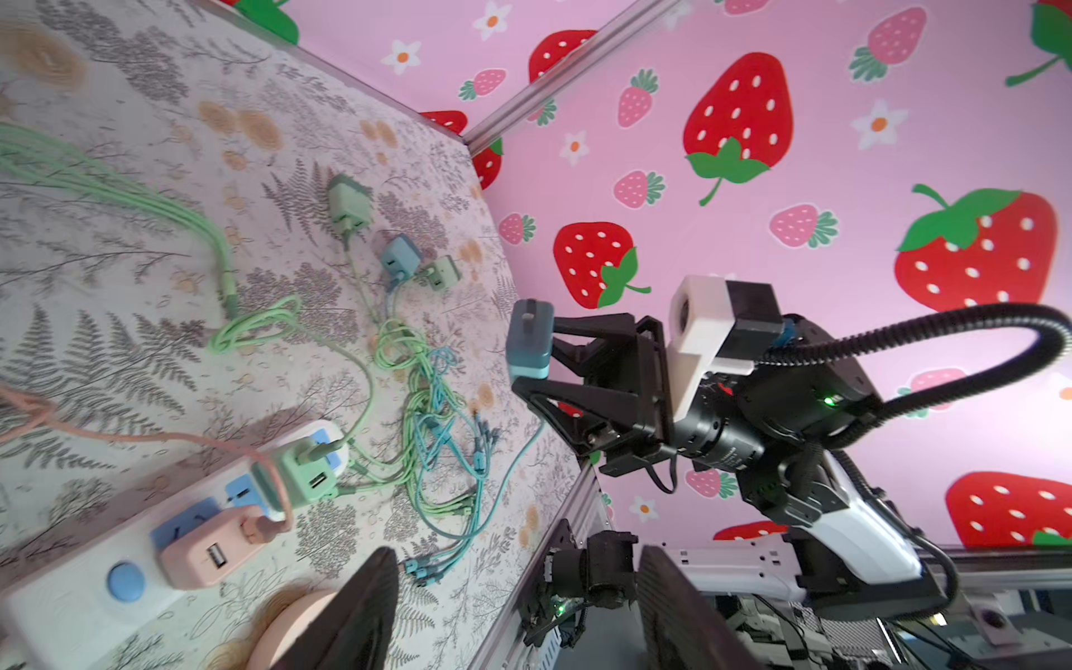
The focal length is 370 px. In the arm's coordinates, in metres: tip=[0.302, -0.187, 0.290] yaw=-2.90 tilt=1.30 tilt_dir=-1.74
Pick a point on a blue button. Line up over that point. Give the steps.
Blue button: at (124, 575)
Spot straight below the gripper: (152, 611)
Error right in the image ≈ -0.019 m
Error up in the image ≈ 0.015 m
Image right, in the arm's axes = (cos(yaw), sin(yaw)) = (cos(-2.90), sin(-2.90)) = (-0.971, -0.239)
Image up, in the arm's axes = (-sin(yaw), cos(yaw)) = (0.239, -0.971)
Move = error right * image right + error up * image up = -0.019 * (-0.971, -0.239) + 0.015 * (0.239, -0.971) = (0.022, -0.010) m
New position = tip + move = (0.302, -0.187) + (0.022, -0.010) = (0.324, -0.197) m
Length of the move = sqrt(0.022^2 + (-0.010)^2) = 0.024 m
Already lined up (within 0.02 m)? 0.024 >= 0.02, so no
